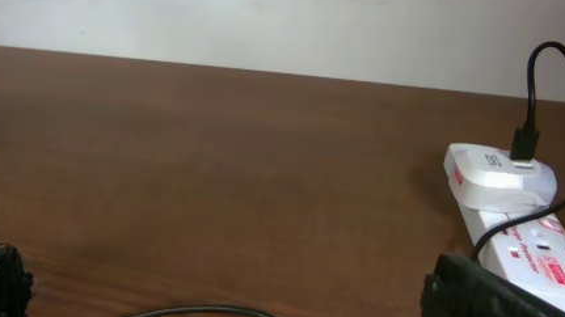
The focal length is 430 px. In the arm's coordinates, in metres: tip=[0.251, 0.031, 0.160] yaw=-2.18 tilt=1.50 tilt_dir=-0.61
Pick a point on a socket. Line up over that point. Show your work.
Socket: pixel (530, 240)
Where the gripper would land: below the image
Offset right in the image ≈ 0.221 m
Offset up in the image ≈ 0.160 m
Image right, in the arm's axes = (cos(yaw), sin(yaw)) = (cos(-2.18), sin(-2.18)) = (-0.572, -0.820)
Image up, in the arm's axes = (-sin(yaw), cos(yaw)) = (0.820, -0.572)
Move = offset right * image right + offset up * image up = 0.221 * (-0.572, -0.820) + 0.160 * (0.820, -0.572) = (0.005, -0.273) m
New position = tip + move = (0.251, 0.031) + (0.005, -0.273) = (0.256, -0.242) m
Length of the move = sqrt(0.005^2 + (-0.273)^2) = 0.273 m
Lined up to begin with (within 0.02 m)? 0.273 >= 0.02, so no
